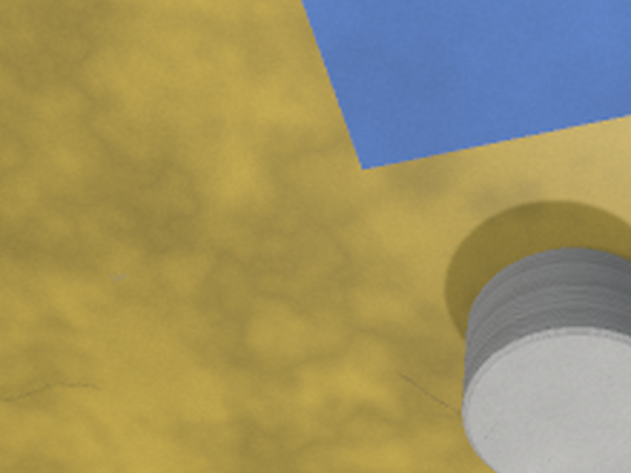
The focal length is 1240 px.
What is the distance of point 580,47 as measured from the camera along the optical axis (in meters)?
0.22

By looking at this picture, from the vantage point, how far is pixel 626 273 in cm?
24.2

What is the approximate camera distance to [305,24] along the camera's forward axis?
0.754ft

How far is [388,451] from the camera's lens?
0.29 meters

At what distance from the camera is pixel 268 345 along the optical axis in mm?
273

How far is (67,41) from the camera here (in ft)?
0.78

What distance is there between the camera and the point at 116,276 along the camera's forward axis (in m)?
0.27

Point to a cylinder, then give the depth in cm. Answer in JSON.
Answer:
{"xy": [572, 374], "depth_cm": 23.1}
